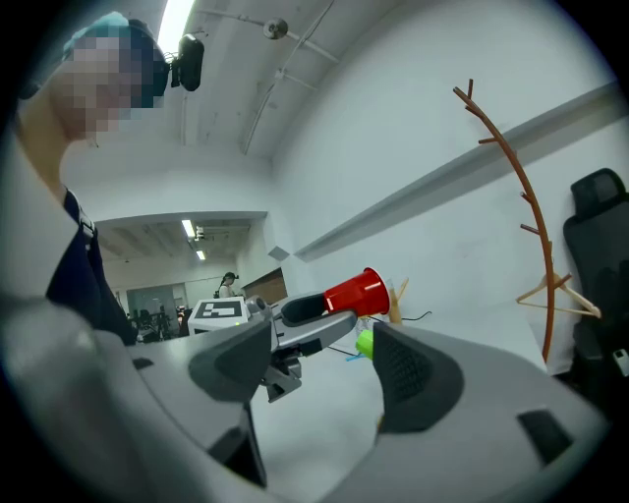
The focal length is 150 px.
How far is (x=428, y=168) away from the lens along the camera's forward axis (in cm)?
63.2

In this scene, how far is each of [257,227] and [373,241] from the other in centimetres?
274.3

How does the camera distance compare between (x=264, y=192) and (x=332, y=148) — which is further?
(x=264, y=192)

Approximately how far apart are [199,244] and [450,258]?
5.742 m

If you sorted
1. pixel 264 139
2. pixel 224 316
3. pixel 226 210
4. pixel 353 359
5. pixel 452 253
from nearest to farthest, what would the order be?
pixel 224 316 < pixel 353 359 < pixel 452 253 < pixel 226 210 < pixel 264 139

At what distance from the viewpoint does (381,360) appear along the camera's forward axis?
0.244 ft

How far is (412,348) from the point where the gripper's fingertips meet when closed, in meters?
0.074

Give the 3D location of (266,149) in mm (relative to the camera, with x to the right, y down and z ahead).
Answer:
(-814, -1538, 1956)

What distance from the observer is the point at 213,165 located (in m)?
1.547

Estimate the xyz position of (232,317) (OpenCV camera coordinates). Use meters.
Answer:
(-0.096, 0.075, 0.140)

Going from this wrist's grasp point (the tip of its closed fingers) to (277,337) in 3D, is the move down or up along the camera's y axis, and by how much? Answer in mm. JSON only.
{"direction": "down", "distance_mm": 49}

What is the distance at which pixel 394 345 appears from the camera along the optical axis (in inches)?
2.47

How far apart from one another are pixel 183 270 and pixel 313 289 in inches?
211.47

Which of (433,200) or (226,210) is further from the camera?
(226,210)

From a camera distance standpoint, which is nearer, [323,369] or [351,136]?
[323,369]

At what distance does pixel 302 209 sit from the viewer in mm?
1604

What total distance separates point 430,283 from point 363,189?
785 mm

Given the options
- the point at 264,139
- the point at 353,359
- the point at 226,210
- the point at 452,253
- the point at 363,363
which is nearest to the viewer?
the point at 363,363

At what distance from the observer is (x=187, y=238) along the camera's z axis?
117.43 inches

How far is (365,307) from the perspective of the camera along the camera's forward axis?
0.176m

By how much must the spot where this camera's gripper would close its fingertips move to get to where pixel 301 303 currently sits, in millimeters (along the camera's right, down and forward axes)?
(-22, 32, 117)

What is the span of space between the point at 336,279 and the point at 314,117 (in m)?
1.775

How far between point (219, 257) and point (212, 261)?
0.304m

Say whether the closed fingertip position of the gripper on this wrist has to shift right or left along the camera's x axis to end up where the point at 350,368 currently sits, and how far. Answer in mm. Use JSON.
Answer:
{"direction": "right", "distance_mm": 129}

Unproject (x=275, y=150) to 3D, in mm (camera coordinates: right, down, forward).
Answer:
(-693, -1558, 2028)

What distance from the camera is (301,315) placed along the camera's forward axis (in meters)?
0.225

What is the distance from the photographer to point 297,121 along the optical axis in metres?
1.533
